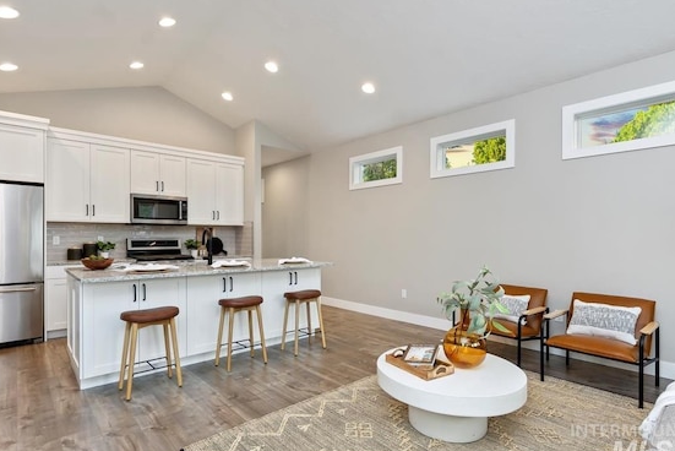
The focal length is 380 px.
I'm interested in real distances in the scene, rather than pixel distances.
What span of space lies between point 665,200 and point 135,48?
590 centimetres

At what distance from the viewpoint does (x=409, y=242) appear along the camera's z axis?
559 cm

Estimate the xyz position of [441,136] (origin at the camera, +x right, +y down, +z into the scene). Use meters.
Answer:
(1.41, -1.20, 5.19)

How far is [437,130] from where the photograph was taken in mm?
5248

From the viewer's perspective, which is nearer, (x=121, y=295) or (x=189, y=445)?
(x=189, y=445)

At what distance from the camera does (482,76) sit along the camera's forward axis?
4.32 metres

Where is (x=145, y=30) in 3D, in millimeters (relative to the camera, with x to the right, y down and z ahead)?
(-2145, -2171, 4213)

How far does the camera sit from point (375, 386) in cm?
311

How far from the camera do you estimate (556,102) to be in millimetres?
4144

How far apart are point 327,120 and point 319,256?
98.4 inches

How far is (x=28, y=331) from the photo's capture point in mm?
4313

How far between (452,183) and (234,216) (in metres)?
3.71

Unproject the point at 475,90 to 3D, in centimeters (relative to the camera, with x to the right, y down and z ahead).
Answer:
(164, -160, 455)

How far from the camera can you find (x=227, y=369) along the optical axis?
350 cm

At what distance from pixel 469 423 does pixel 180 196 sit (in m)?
5.25

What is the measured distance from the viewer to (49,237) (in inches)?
198

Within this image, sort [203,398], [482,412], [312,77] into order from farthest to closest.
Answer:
1. [312,77]
2. [203,398]
3. [482,412]

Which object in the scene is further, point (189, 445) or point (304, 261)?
point (304, 261)

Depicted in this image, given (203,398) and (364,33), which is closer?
(203,398)

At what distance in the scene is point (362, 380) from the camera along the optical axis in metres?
3.26

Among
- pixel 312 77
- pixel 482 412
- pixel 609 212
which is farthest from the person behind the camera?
pixel 312 77

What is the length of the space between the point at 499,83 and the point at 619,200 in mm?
1757

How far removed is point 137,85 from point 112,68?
1073 mm
